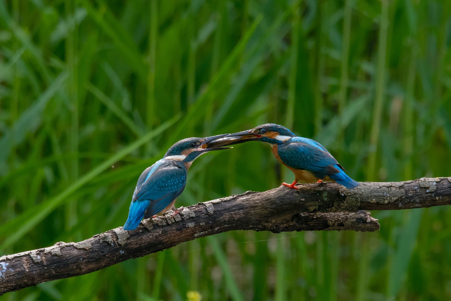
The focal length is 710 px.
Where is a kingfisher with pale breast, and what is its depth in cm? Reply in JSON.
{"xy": [296, 154], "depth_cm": 80.9}
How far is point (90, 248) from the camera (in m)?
0.742
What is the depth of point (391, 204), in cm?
77.3
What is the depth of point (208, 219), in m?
0.757
